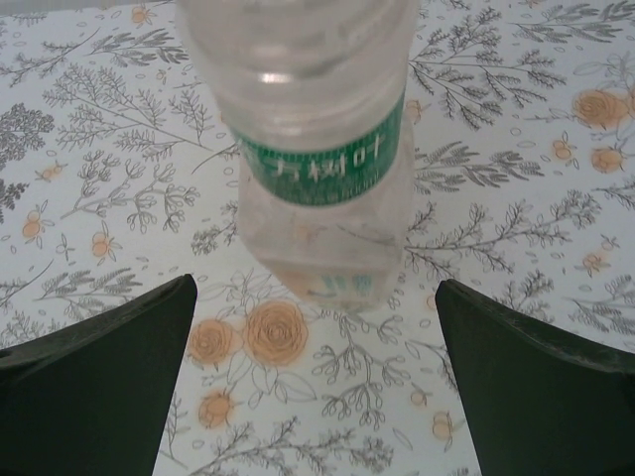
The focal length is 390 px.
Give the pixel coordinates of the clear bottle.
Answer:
[313,149]

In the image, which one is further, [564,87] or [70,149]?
[70,149]

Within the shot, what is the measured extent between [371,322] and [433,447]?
0.07 meters

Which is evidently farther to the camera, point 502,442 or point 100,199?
point 100,199

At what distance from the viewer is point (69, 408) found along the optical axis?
7.6cm

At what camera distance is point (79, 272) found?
26.3 cm

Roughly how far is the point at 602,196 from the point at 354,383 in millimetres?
191

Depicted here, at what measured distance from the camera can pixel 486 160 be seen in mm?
256

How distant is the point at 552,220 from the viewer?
24.0 centimetres

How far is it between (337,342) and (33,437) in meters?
0.18

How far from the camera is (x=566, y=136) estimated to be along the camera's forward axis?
10.06 inches

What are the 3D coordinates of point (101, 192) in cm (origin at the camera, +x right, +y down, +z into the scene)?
(-15.7, -3.2, 28.0)

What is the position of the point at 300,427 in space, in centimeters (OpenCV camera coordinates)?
(-1.1, 10.8, 21.9)

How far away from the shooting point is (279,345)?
0.23 metres

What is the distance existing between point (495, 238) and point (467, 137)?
0.07 m

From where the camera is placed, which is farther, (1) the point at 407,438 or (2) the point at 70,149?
(2) the point at 70,149

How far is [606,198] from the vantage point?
24.0cm

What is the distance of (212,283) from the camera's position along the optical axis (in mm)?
251
